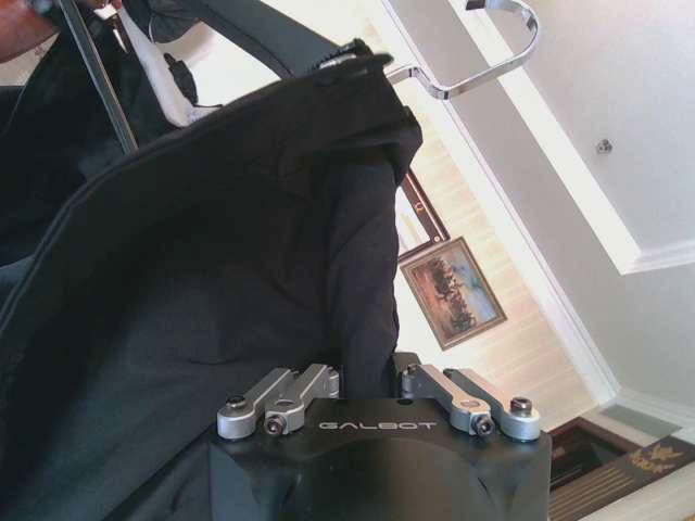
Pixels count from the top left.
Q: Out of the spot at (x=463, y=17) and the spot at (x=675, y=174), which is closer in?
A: spot at (x=675, y=174)
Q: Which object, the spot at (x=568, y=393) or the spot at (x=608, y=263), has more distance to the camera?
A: spot at (x=568, y=393)
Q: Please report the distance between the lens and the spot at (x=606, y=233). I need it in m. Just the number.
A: 2.68
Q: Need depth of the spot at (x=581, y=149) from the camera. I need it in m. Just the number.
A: 2.64
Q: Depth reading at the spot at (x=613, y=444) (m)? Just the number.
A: 2.87
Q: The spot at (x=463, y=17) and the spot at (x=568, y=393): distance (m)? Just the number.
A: 3.05
